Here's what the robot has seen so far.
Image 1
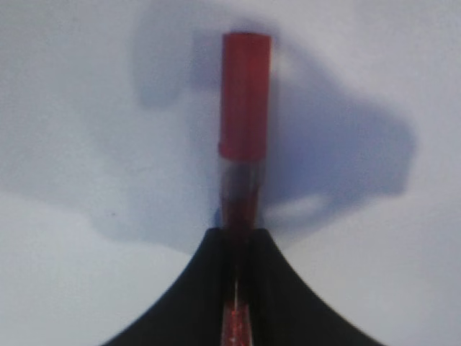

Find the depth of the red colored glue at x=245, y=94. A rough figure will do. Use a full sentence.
The photo places the red colored glue at x=245, y=94 at a depth of 9 centimetres.
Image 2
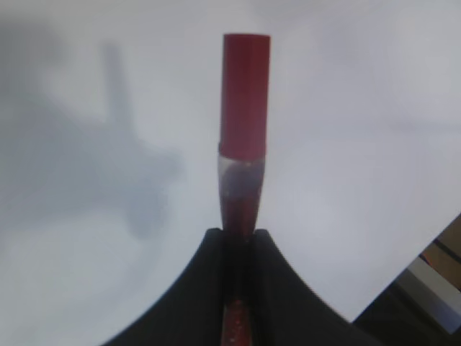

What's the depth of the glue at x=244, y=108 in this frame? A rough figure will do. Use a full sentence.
The z-distance from the camera to the glue at x=244, y=108 is 10 centimetres.
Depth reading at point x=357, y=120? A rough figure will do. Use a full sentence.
Point x=357, y=120 has a depth from the camera of 29 centimetres.
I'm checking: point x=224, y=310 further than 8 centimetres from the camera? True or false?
true
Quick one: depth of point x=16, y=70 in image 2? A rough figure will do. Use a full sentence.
As far as I can tell, point x=16, y=70 in image 2 is 25 centimetres from the camera.
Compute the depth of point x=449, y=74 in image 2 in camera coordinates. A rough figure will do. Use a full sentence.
The z-distance from the camera to point x=449, y=74 in image 2 is 29 centimetres.
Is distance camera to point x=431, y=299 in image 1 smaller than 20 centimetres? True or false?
true
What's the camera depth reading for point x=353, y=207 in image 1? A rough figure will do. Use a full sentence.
Point x=353, y=207 in image 1 is at a depth of 12 centimetres.
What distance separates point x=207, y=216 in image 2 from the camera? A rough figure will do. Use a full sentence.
Seen from the camera, point x=207, y=216 in image 2 lies at a depth of 28 centimetres.
